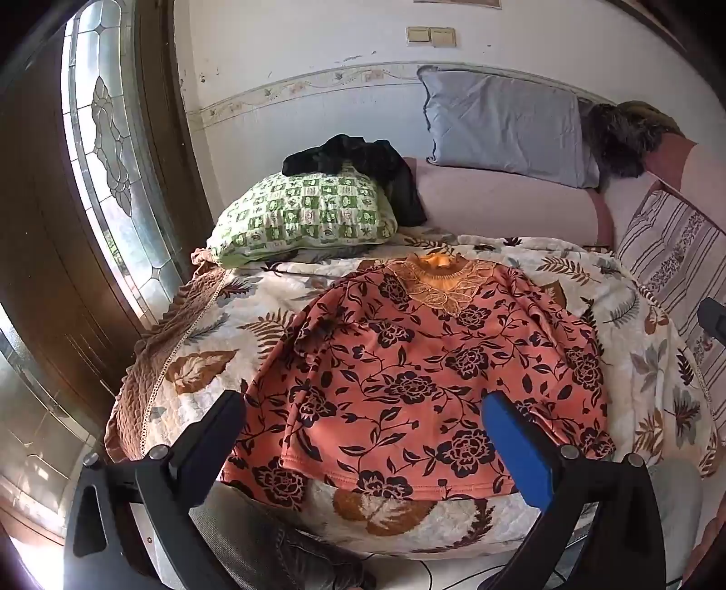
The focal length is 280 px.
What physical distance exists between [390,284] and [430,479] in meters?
0.39

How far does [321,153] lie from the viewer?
70.1 centimetres

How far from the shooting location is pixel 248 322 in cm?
56.5

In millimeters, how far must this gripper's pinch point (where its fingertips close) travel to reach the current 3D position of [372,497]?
257

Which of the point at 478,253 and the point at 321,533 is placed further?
the point at 478,253

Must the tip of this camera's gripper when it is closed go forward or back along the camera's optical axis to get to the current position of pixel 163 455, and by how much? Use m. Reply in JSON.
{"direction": "back", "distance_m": 0.067}

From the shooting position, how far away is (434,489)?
28.4cm

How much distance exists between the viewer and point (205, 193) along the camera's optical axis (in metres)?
1.07

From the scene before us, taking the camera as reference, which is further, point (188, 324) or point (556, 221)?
point (556, 221)

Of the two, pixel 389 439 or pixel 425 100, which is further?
pixel 425 100

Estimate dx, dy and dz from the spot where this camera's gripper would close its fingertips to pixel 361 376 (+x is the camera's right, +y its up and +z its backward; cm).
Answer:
(0.0, -6.5, -30.1)

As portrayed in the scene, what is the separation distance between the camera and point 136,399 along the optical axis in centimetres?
40.4

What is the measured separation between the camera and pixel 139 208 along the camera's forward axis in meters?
0.75

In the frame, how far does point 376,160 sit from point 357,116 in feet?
1.01

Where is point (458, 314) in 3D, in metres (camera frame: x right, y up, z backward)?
(0.191, -0.004, -0.531)

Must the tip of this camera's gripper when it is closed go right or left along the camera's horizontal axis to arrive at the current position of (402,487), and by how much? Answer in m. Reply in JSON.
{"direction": "right", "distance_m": 0.050}

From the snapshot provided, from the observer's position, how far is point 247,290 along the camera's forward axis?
0.66 meters

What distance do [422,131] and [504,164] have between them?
1.058ft

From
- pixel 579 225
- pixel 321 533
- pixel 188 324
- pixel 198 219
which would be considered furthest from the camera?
pixel 198 219

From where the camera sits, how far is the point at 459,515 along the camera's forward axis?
0.26 meters

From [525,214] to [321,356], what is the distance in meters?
0.71

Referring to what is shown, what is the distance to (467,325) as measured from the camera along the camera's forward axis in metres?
0.51

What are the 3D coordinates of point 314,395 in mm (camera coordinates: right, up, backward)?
(-68, -119, -386)

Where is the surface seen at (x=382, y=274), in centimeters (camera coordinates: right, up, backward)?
(4.4, 7.9, -58.1)

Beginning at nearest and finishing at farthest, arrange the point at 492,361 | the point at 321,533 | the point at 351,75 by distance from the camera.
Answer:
the point at 321,533
the point at 492,361
the point at 351,75

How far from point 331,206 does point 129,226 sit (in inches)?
30.49

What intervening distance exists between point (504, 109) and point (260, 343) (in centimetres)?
98.0
